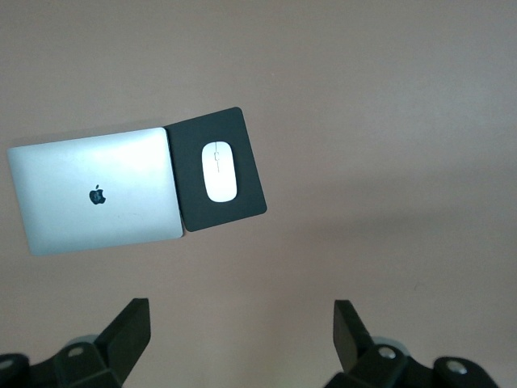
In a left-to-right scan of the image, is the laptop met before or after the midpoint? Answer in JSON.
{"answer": "before"}

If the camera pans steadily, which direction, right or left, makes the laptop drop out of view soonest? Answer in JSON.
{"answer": "right"}

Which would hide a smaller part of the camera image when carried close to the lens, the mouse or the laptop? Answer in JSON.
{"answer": "the mouse"}

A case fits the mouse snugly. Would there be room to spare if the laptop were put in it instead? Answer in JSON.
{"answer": "no"}

